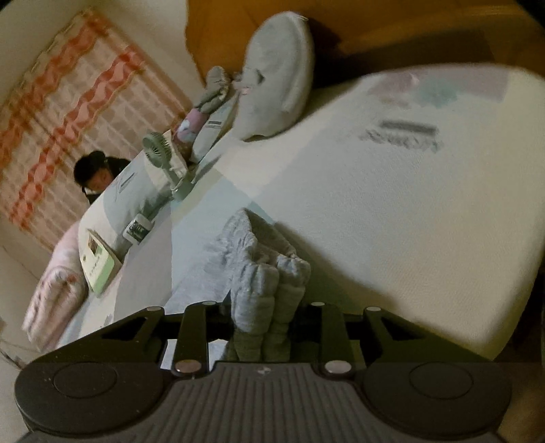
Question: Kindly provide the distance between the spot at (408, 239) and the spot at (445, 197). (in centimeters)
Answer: 4.0

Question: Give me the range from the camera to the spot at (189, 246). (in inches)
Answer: 15.7

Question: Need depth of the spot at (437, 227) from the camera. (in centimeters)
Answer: 12.9

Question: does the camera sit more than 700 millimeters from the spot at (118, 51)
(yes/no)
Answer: yes

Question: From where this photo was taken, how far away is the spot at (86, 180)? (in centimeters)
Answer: 110.5

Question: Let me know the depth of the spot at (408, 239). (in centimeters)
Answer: 14.0

